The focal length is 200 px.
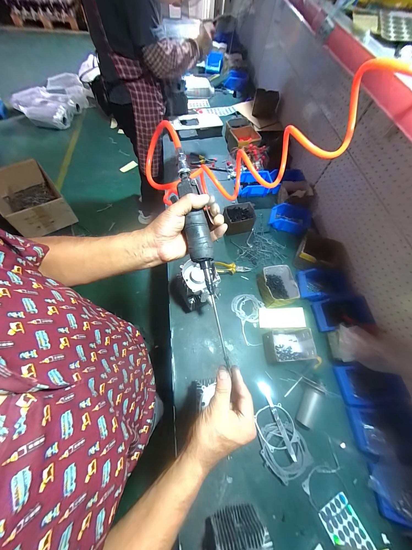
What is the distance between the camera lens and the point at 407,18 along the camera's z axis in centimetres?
53.3

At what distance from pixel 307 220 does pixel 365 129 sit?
1.260ft

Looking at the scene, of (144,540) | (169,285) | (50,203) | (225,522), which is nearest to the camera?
(144,540)

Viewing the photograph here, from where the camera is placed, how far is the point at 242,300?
0.839 metres

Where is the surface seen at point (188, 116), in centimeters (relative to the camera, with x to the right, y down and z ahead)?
(-11.2, -100.5, 128.2)

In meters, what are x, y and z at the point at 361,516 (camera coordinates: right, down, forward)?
(0.444, 0.691, 0.579)

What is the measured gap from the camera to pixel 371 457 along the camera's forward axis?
60.5cm

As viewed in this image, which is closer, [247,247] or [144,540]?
[144,540]

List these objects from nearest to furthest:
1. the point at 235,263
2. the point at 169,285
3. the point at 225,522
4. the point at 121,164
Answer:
the point at 225,522
the point at 169,285
the point at 235,263
the point at 121,164

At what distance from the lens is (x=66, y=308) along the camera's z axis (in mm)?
258

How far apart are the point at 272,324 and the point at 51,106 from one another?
2.754m

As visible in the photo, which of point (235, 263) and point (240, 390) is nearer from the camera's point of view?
point (240, 390)

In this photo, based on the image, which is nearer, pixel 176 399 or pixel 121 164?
pixel 176 399

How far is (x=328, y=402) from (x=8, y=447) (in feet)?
2.840

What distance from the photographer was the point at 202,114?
139.0 cm

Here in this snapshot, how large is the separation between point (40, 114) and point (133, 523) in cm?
294.6

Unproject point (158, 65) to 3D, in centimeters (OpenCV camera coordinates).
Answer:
(-19.3, -85.2, 82.5)

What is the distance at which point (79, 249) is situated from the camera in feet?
1.131

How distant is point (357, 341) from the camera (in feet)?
2.114

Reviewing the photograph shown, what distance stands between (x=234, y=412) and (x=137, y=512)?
17.6 cm

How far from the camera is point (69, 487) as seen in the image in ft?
0.559

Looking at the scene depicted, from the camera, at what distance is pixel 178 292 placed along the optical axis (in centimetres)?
80.8

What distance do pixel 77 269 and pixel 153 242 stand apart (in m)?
0.142
